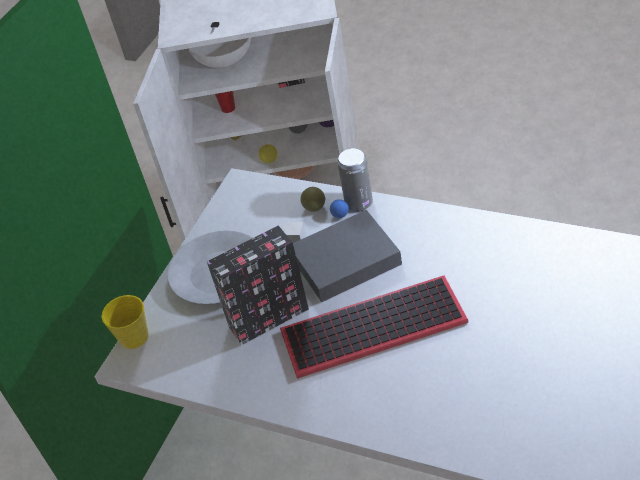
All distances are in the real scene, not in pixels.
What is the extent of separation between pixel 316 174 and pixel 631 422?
183.1cm

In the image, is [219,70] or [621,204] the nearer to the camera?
[219,70]

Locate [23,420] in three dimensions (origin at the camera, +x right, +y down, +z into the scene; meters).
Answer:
(-0.694, 0.423, 2.291)

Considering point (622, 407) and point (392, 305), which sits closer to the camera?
point (622, 407)

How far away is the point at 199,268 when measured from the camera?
2.16 m

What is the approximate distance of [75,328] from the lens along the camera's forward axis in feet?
7.91

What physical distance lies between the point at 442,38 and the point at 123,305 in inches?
99.59

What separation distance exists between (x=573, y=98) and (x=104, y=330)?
2.12 meters

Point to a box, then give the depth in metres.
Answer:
(259, 284), 1.915 metres

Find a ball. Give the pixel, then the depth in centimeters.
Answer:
(339, 208), 218.1 centimeters

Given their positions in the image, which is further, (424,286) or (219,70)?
(219,70)

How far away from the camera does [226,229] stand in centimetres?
224.2

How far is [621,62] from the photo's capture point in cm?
387.3

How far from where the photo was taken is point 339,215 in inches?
86.15

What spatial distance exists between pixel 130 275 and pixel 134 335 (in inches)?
24.53

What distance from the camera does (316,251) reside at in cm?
209.1

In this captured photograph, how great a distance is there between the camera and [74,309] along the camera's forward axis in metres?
2.39

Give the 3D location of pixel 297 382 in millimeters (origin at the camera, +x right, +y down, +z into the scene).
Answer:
(-44, 278, 1908)

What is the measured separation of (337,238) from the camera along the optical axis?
6.918ft
